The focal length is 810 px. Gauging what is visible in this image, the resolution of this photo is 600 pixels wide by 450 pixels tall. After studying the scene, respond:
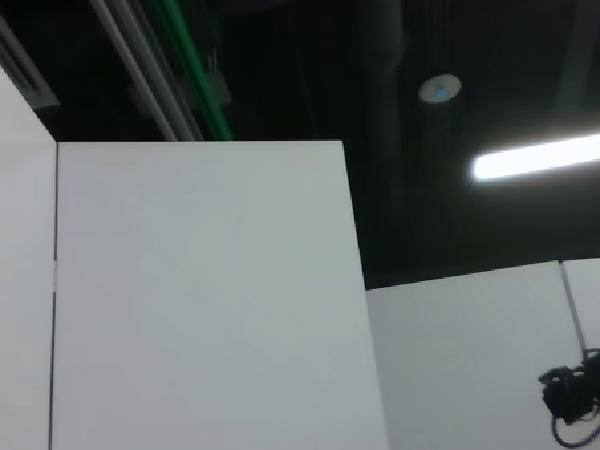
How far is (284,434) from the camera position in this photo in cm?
94.6

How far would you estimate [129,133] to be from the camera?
3.412 meters

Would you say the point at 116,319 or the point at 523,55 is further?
the point at 523,55

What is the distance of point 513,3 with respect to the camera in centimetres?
342.0

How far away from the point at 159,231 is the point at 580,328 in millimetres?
916

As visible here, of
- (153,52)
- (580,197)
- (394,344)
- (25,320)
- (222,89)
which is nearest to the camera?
(25,320)

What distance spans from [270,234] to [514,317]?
0.721 meters

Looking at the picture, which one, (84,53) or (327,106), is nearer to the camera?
(84,53)

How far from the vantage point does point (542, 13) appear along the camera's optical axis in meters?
3.499

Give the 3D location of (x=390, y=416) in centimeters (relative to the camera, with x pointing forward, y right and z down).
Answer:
(152.7, 17.3, 36.5)

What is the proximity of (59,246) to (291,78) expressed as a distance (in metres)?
2.764

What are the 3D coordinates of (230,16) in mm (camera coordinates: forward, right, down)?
(2855, -242, -724)

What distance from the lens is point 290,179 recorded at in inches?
43.82

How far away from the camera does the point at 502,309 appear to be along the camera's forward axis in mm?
1606

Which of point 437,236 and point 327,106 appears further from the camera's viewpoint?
point 437,236

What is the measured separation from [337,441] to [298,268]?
22.9cm

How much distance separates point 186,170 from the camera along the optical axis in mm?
1101

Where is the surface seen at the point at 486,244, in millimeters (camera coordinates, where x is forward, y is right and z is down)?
(5092, 1173, 126)

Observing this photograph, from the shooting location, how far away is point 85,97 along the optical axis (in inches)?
125.03

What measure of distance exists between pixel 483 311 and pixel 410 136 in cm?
280.0

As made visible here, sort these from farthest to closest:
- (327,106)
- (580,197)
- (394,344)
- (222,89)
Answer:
(580,197), (327,106), (222,89), (394,344)

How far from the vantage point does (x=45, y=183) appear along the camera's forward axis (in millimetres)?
1038

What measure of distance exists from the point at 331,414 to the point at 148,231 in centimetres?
33.4
